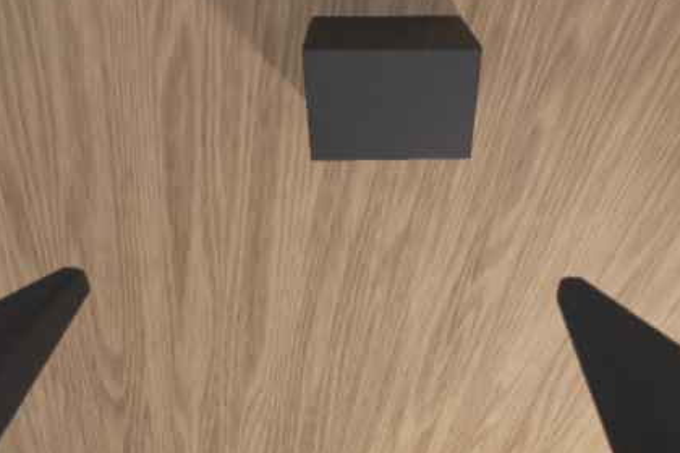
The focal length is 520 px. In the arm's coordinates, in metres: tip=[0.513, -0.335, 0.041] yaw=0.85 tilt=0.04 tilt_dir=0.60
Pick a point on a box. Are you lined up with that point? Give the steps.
Box: pixel (391, 88)
Where the gripper would land: (340, 90)
Offset right in the picture ≈ 0.021 m
Offset up in the picture ≈ 0.001 m
Picture right, in the arm's axes = (cos(yaw), sin(yaw)) = (cos(0.85), sin(0.85)) = (0.660, 0.751)
Picture up, in the arm's axes = (-sin(yaw), cos(yaw)) = (-0.751, 0.660)
Move = offset right × picture right + offset up × picture up = 0.021 × (0.660, 0.751) + 0.001 × (-0.751, 0.660) = (0.013, 0.016) m
Target = tip + move = (0.513, -0.335) + (0.013, 0.016) = (0.526, -0.319) m
Length of the move = √(0.013² + 0.016²) = 0.021 m
Lined up (within 0.02 m)? 0.021 ≥ 0.02, so no
